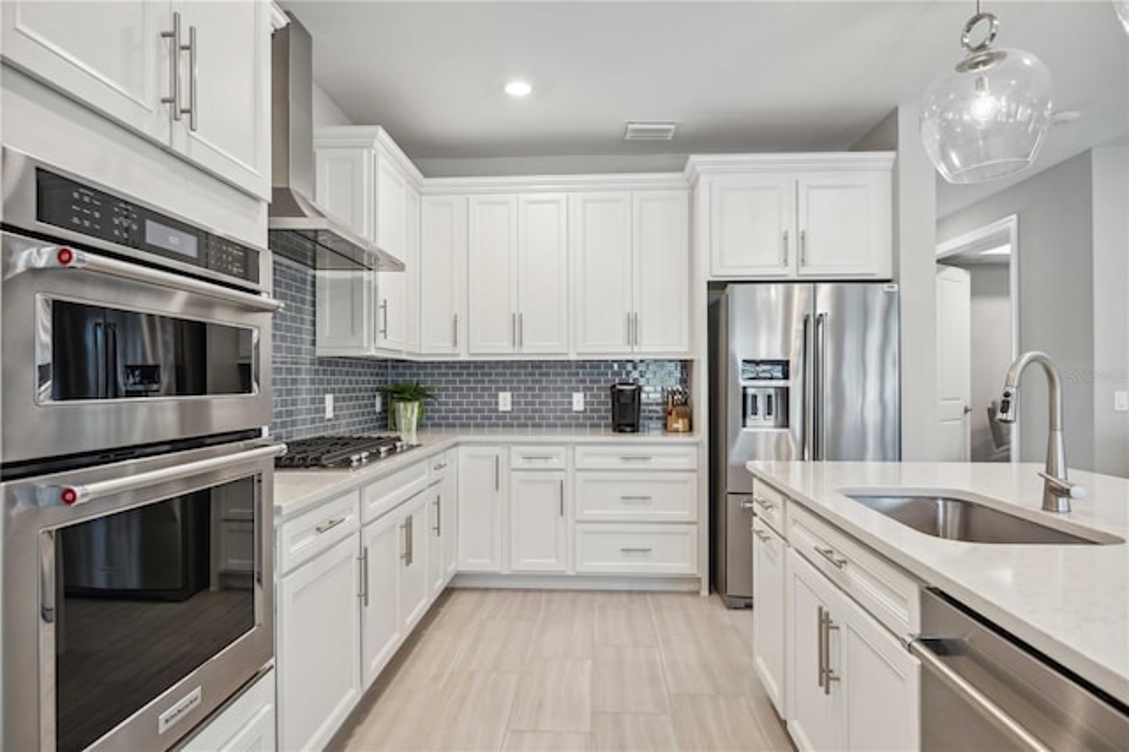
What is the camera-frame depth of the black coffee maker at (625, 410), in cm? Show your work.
Opposite edges: (626, 381), (626, 432)
Actual size across the line of sight: about 32.3 cm
Apparent size = 432 - 381 = 51 px
Focal length: about 630 px
Distance = focal length * actual size / apparent size = 630 * 32.3 / 51 = 399.0 cm
